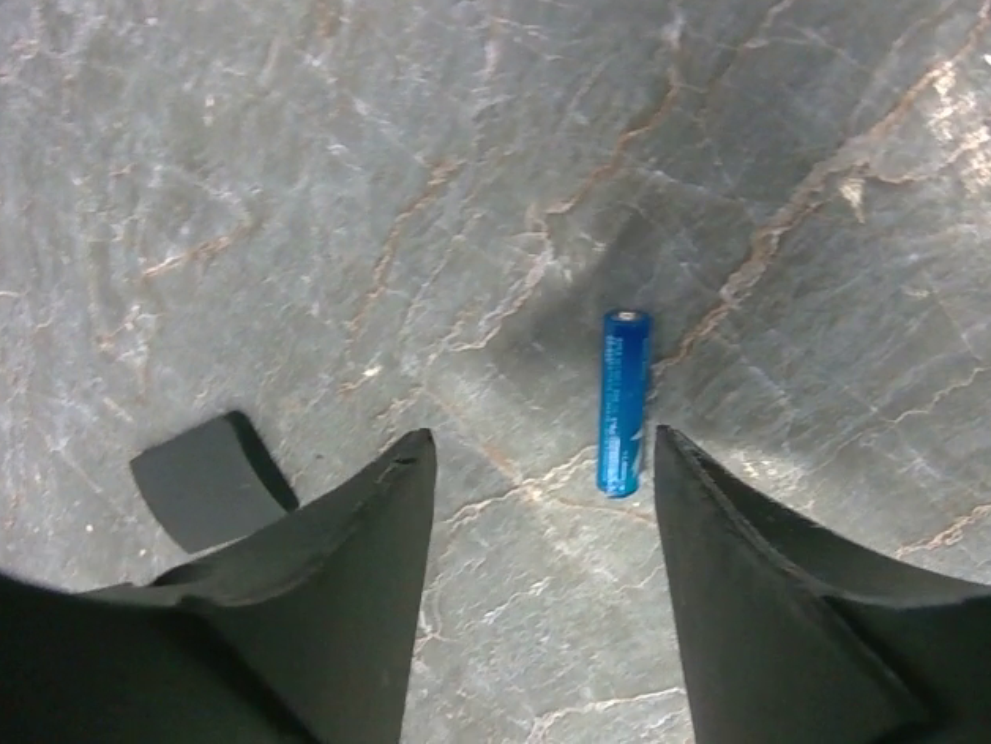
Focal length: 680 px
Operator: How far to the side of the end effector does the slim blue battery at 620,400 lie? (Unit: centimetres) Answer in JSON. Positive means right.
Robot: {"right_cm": 1.7}
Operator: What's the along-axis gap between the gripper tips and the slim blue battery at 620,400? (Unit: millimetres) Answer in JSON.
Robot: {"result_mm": 8}
